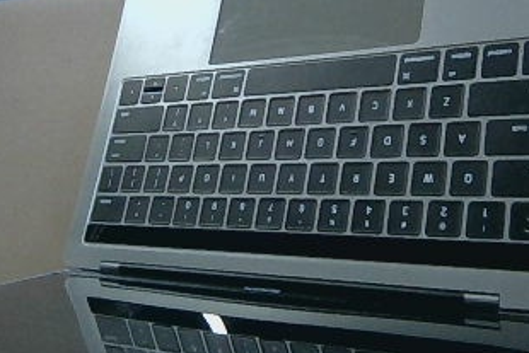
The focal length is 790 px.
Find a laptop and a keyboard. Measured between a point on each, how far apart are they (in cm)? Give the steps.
Laptop: at (331, 234), depth: about 37.7 cm
Keyboard: at (343, 156), depth: about 38.8 cm
Difference in the image plane: about 3.8 cm
Depth difference = 38.8 - 37.7 = 1.1 cm
Total distance = sqrt(difference in the image plane^2 + depth difference^2) = sqrt(3.8^2 + 1.1^2) = 4.0 cm
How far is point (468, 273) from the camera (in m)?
0.332
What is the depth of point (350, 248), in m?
0.368
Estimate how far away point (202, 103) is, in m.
0.454
